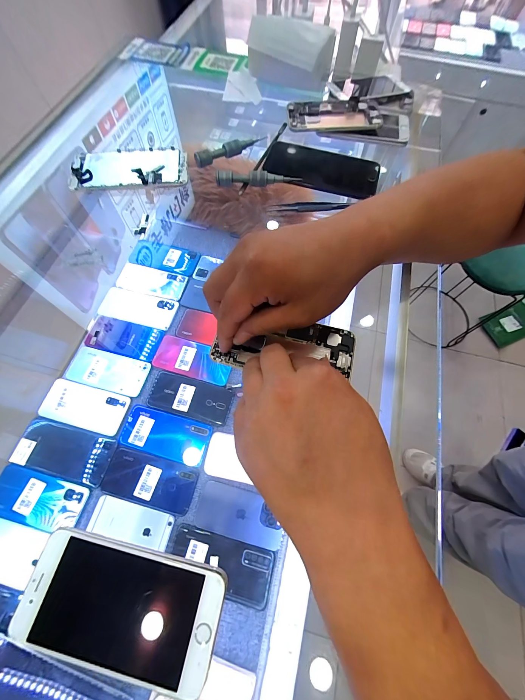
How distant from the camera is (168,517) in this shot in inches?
17.26

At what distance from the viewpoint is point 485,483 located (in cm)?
76.3

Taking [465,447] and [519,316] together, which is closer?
[465,447]

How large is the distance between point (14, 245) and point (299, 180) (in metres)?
1.447

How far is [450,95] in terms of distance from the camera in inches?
45.54

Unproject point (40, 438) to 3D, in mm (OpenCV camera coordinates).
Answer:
(-405, 161, 477)

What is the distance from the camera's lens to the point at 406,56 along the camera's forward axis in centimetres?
106.2

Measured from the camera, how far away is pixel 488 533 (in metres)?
0.648

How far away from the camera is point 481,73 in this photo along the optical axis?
109.5cm

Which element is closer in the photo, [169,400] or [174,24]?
[169,400]

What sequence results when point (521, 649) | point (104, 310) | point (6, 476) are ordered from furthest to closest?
point (521, 649), point (104, 310), point (6, 476)

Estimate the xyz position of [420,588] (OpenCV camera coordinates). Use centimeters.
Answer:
(7.4, 11.2, 12.3)

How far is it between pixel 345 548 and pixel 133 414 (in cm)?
46.7

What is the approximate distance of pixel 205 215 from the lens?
61.5 centimetres

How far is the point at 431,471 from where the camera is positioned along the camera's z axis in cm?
99.6

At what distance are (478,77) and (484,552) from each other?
174.6 centimetres

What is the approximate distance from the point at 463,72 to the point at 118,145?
1.729m

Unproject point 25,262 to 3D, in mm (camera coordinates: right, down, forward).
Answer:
(-1117, -415, 1235)

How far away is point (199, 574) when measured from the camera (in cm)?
18.5

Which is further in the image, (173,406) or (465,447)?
(465,447)

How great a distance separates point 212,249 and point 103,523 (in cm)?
58.9

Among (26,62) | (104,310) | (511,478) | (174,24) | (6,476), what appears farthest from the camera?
(174,24)

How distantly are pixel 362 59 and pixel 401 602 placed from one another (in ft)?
2.447
